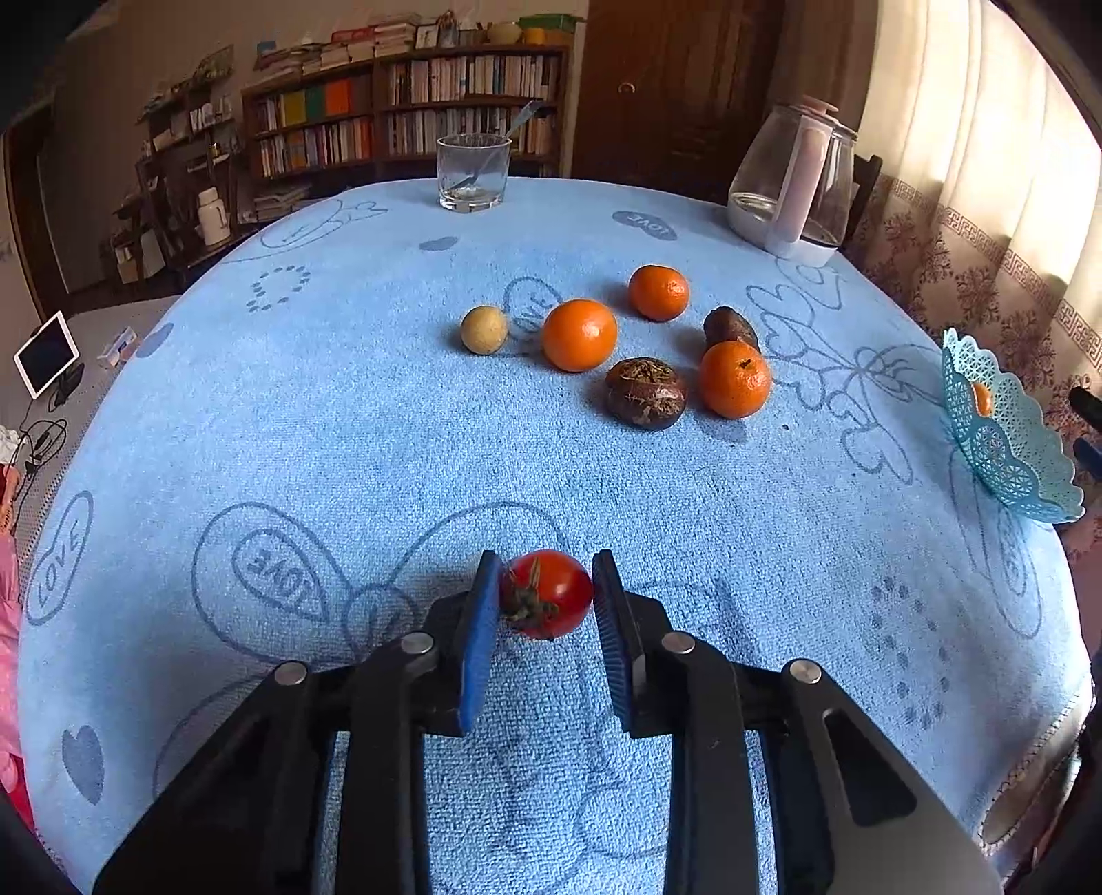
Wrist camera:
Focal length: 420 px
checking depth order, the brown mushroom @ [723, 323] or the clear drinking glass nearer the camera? The brown mushroom.
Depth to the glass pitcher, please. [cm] 30.4 cm.
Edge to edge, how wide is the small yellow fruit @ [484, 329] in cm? 2.5 cm.
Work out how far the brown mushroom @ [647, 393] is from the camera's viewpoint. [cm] 18.2 cm.
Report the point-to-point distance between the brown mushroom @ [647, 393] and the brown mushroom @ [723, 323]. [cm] 8.1 cm.
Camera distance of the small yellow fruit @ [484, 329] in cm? 20.7 cm.
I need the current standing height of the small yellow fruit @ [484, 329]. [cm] 1.8 cm.
